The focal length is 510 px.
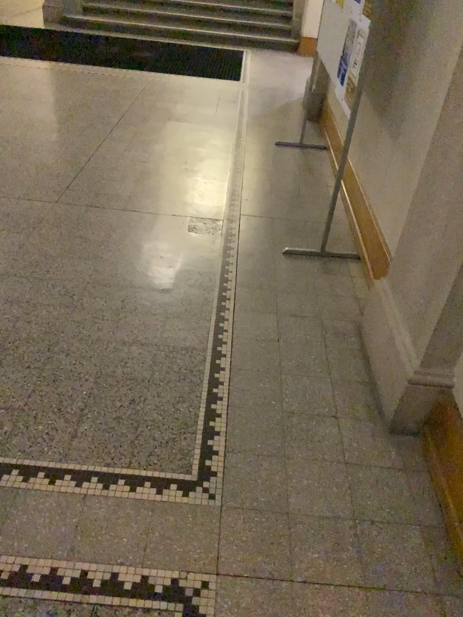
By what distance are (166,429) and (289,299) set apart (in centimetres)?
99

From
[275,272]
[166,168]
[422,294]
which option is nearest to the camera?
[422,294]

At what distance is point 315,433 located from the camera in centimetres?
178

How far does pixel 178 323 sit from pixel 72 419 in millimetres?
657

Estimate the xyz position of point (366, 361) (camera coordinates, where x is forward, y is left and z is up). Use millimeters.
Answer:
(2096, -559, -245)

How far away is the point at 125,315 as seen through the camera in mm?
2240

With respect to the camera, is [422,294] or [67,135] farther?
[67,135]

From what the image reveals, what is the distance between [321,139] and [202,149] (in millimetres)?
1109

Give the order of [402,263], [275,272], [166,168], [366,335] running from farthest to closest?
[166,168], [275,272], [366,335], [402,263]

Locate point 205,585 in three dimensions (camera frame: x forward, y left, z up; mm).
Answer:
(1336, 67, -744)

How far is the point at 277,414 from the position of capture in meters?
1.84

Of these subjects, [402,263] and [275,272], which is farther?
[275,272]

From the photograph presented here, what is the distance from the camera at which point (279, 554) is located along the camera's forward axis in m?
1.42

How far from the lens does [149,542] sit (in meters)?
1.41

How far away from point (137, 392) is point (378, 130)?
1.93m

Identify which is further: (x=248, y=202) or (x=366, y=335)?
(x=248, y=202)

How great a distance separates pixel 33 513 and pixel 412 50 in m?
2.54

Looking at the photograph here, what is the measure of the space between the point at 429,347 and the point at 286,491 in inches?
25.7

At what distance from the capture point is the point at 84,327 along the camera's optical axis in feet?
7.05

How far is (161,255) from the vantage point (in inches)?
106

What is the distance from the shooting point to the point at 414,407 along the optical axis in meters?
1.76

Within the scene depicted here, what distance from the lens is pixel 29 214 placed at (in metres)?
2.93

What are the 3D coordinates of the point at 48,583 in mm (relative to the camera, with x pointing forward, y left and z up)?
(1303, 466, -719)
